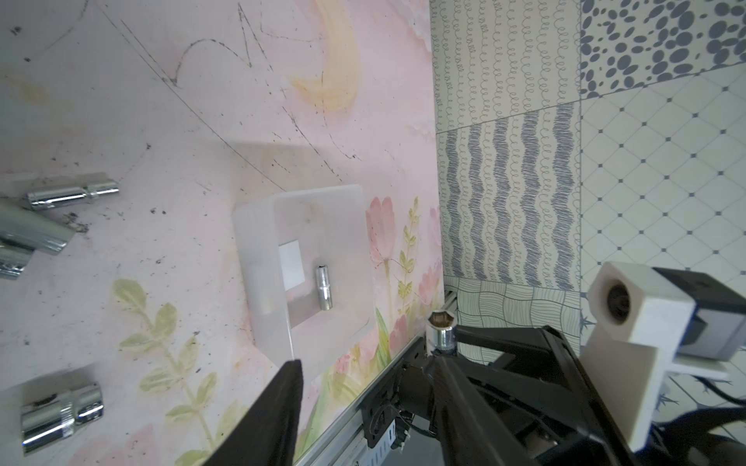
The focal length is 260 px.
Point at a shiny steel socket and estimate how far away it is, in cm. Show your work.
Pixel: (322, 272)
Edge pixels: (321, 266), (326, 309)
Span in pixels = √((326 - 321)² + (309 - 266)²) = 43 px
Real span ≈ 4.9 cm
Distance from the camera = focal length × real span / span in pixels = 260 × 4.9 / 43 = 29.6 cm
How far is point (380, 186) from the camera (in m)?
0.420
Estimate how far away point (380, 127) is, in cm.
41.9
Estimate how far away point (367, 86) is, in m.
0.390
